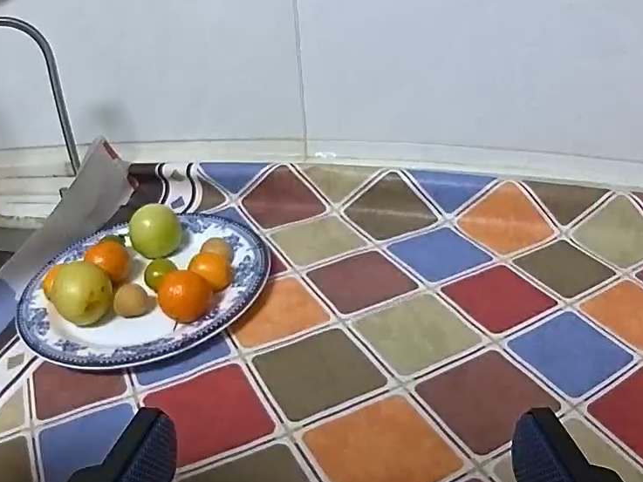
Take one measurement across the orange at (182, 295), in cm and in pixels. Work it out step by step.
Actual size ≈ 4.0 cm
Edge pixels: (161, 280), (205, 311)
Size in the image = √((205 − 161)² + (311 − 280)²) = 54 px
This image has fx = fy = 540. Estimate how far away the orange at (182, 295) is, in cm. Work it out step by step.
Distance = focal length × actual size ÷ size in the image = 540 × 4.0 ÷ 54 = 40.0 cm
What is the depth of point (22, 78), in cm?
56.1
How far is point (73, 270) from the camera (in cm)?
37.5
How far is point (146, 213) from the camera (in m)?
0.46
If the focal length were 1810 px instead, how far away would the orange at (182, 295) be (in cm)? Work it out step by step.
Distance = focal length × actual size ÷ size in the image = 1810 × 4.0 ÷ 54 = 134.1 cm
